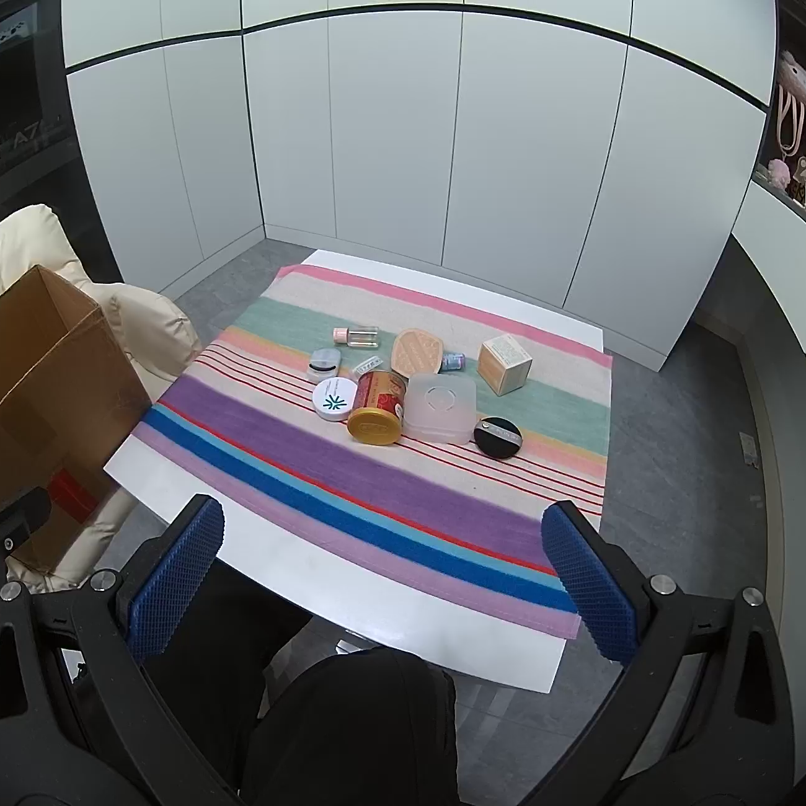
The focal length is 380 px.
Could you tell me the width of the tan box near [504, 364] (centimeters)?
about 6.4 cm
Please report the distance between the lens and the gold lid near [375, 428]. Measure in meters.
about 0.390 m
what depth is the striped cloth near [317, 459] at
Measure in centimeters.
about 39.9 cm
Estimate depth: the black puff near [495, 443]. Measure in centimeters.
about 39.9 cm
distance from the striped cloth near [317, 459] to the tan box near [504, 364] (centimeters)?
about 23.6 cm
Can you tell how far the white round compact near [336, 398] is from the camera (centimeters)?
about 43.5 cm
